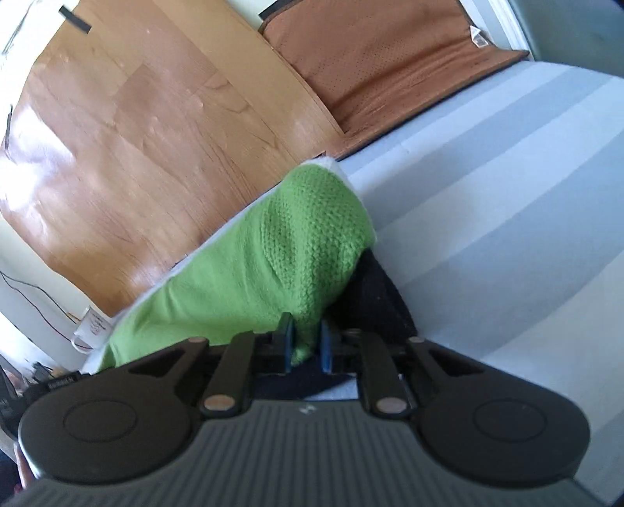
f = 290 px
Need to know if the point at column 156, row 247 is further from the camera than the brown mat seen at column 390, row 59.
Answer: yep
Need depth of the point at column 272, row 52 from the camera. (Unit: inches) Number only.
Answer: 14.5
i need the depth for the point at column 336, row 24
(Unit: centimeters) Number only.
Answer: 34.3
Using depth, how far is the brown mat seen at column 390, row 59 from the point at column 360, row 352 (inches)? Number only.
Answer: 17.9
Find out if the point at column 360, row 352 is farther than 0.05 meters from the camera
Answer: yep
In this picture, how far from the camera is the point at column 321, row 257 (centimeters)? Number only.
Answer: 11.8
